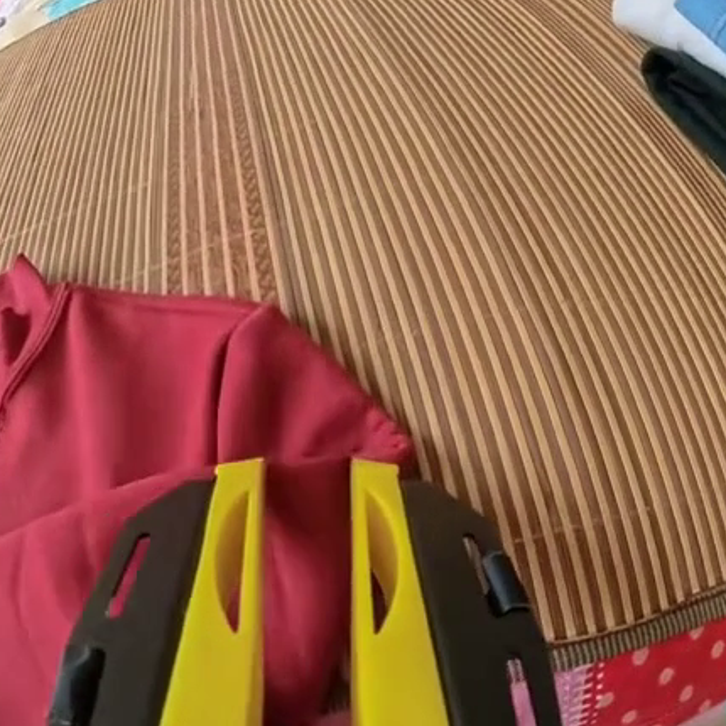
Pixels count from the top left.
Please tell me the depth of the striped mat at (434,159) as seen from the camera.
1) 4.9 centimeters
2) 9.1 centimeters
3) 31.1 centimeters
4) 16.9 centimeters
3)

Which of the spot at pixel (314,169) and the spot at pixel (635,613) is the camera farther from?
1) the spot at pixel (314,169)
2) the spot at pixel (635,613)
1)

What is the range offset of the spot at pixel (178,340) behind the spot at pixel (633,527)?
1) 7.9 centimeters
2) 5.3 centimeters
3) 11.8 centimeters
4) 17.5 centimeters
2)

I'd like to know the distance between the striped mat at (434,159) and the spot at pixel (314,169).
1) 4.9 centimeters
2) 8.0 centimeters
2)

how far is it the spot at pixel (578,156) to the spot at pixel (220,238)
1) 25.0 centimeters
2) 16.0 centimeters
1)

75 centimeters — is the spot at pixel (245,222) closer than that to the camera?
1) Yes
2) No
1)

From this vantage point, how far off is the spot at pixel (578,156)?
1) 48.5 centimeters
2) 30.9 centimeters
2)

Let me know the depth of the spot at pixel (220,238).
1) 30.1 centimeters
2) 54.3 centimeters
1)

